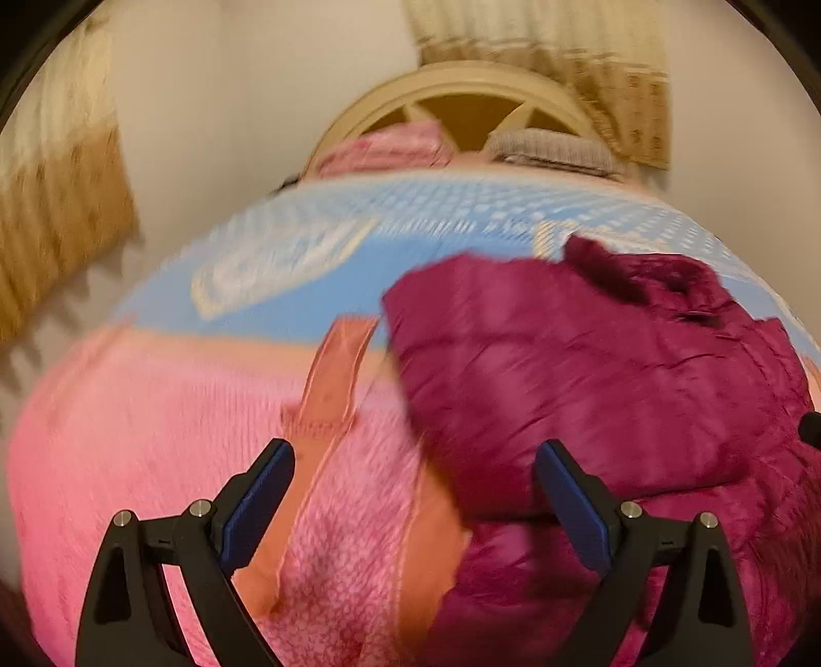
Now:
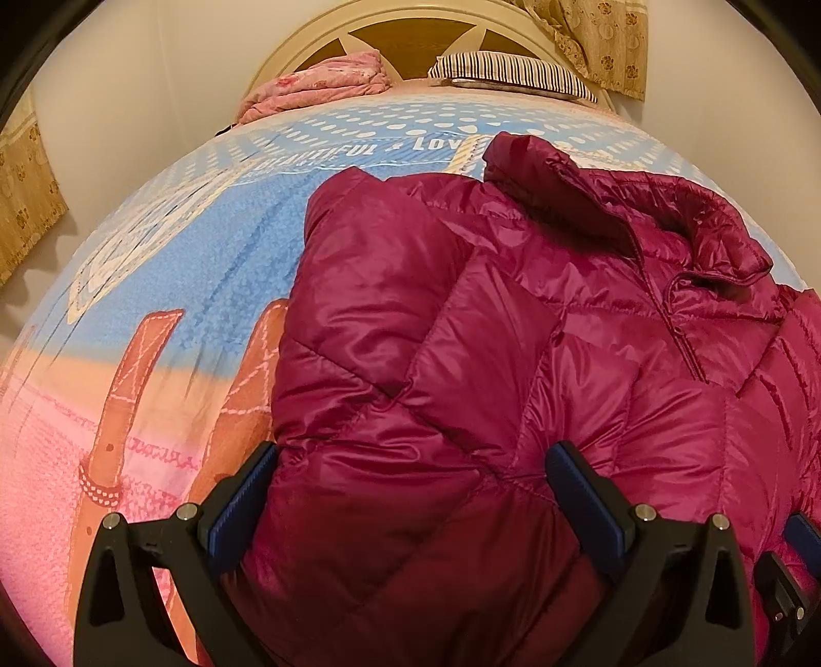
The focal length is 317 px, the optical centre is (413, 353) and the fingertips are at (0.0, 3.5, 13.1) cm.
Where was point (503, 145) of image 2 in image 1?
[575, 246]
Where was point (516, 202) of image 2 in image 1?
[584, 279]
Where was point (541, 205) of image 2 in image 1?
[596, 280]
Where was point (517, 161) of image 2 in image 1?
[583, 257]
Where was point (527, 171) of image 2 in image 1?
[592, 262]
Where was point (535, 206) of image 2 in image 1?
[594, 281]
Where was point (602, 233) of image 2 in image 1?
[631, 296]
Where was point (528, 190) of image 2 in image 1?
[589, 272]
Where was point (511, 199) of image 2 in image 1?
[581, 277]
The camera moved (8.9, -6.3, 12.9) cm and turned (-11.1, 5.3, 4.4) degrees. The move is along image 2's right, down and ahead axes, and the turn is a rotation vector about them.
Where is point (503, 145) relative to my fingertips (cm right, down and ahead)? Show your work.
In image 1: (575, 246)
Lens distortion: too large to triangulate
Depth ≈ 16.5 cm
Right of the camera ≈ 5.8 cm
Down from the camera ≈ -13.3 cm
Offset = (right, down, depth) - fingertips = (5.8, -13.3, 16.5) - (0.0, 3.5, 13.1) = (5.8, -16.8, 3.4) cm
Between the fingers? no
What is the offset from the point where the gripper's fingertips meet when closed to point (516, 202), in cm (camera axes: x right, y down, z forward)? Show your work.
In image 1: (584, 279)
Lens distortion: too large to triangulate
Depth ≈ 17.3 cm
Right of the camera ≈ 6.4 cm
Down from the camera ≈ -9.4 cm
Offset = (right, down, depth) - fingertips = (6.4, -9.4, 17.3) - (0.0, 3.5, 13.1) = (6.4, -12.9, 4.2) cm
Between the fingers? no
